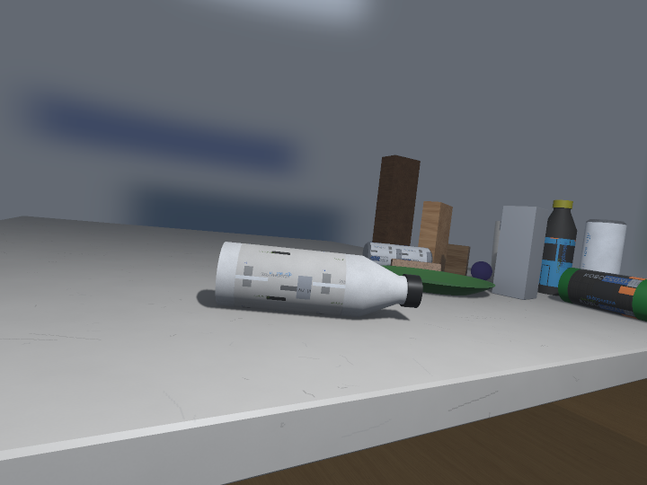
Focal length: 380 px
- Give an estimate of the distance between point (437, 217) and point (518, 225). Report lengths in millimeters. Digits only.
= 237
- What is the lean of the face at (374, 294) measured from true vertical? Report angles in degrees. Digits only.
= 4
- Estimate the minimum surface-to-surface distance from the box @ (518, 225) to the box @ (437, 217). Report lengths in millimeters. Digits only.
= 190
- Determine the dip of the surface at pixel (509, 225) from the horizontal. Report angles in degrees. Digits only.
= 90
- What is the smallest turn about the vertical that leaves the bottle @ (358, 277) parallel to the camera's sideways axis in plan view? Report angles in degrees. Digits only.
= 5
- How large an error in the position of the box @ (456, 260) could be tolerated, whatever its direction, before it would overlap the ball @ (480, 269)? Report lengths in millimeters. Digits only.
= 16
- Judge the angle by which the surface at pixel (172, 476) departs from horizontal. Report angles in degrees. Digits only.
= 90
